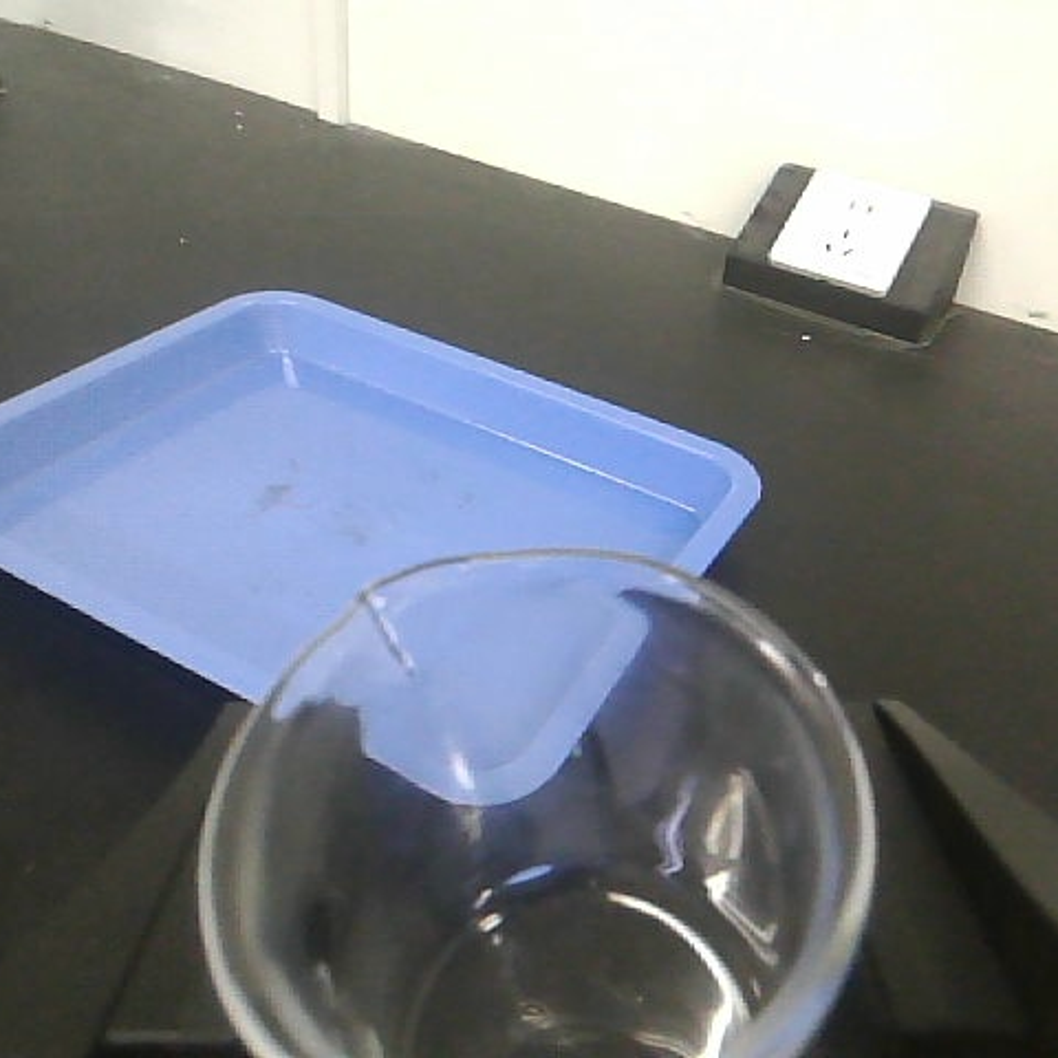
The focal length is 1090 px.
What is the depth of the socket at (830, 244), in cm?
75.5
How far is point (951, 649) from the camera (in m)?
0.487
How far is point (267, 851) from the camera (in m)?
0.097
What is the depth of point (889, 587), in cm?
52.0
